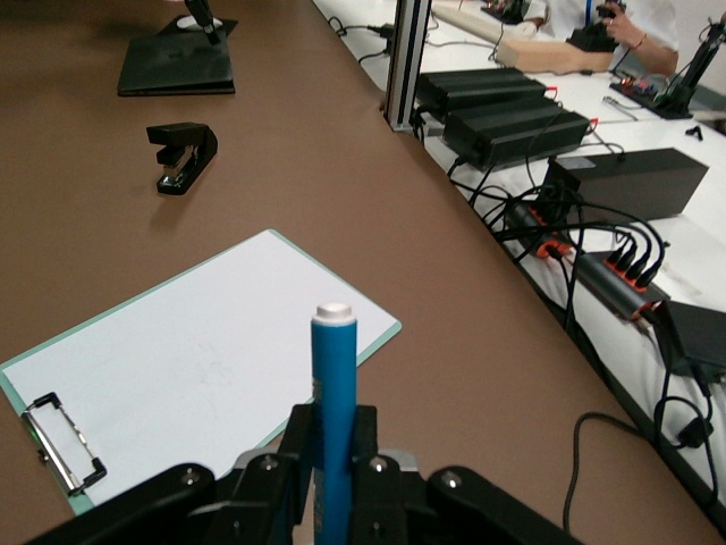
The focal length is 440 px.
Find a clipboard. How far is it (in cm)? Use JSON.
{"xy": [193, 371], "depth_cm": 39.8}
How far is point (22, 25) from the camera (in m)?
1.04
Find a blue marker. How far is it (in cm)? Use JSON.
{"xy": [334, 323], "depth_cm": 14.7}
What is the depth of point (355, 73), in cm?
100.2
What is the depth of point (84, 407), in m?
0.36
